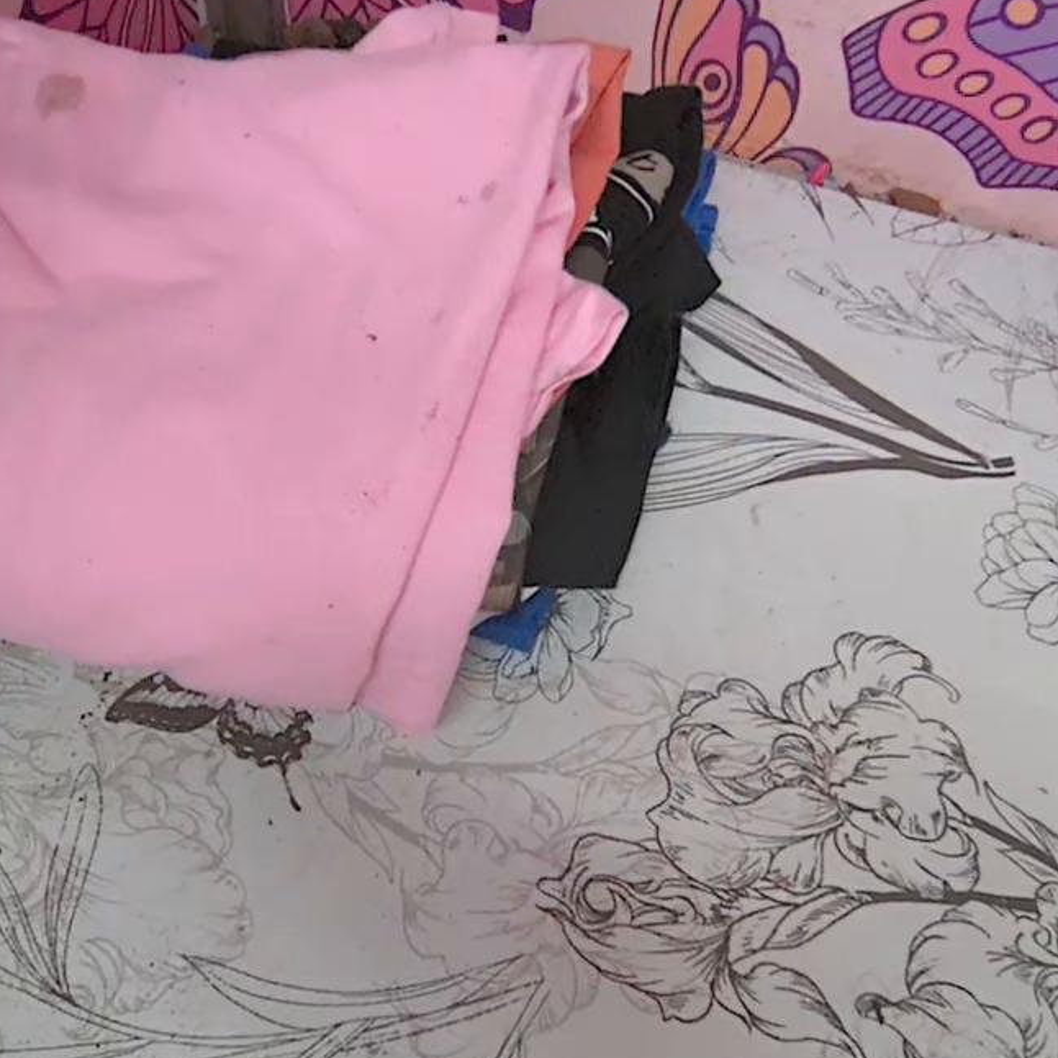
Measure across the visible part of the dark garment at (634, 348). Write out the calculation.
True size ≈ 17.7 cm
Edges: (590, 588), (682, 89)
Apparent size = sqrt((682 - 590)^2 + (588 - 89)^2) = 507 px
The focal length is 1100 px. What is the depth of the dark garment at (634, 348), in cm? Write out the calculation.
Distance from the camera = focal length * true size / apparent size = 1100 * 17.7 / 507 = 38.4 cm
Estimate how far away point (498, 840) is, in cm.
30.4
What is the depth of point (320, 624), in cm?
27.8
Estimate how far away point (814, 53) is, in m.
0.480
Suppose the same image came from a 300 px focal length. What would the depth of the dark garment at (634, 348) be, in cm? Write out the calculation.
Distance from the camera = focal length * true size / apparent size = 300 * 17.7 / 507 = 10.5 cm
